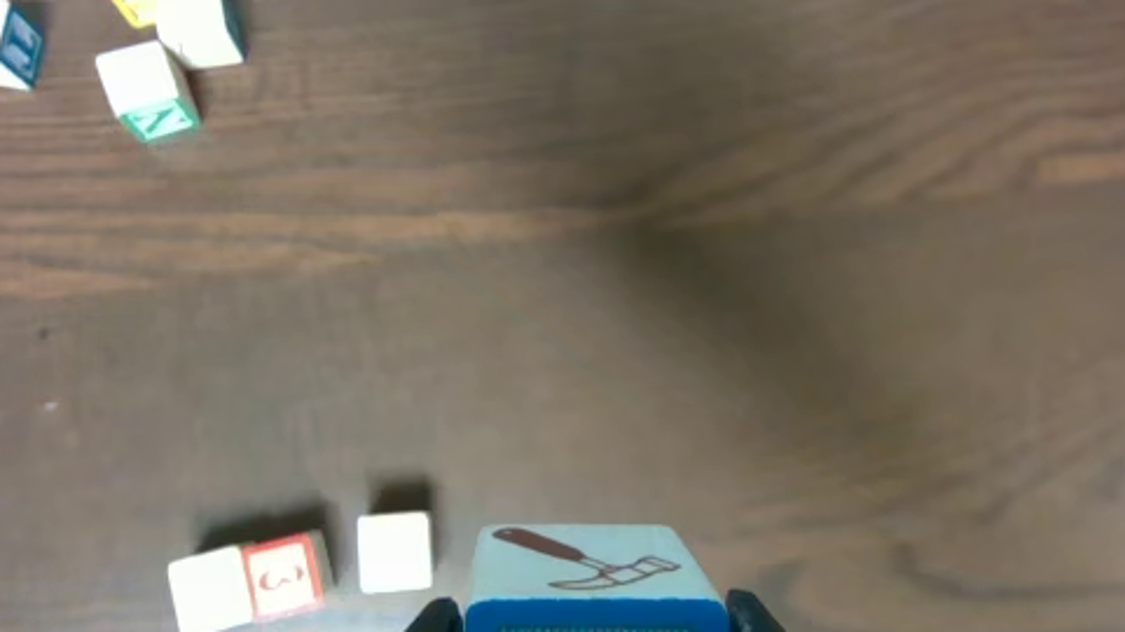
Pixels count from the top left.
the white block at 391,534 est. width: 3.1 cm.
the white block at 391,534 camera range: 33.3 cm.
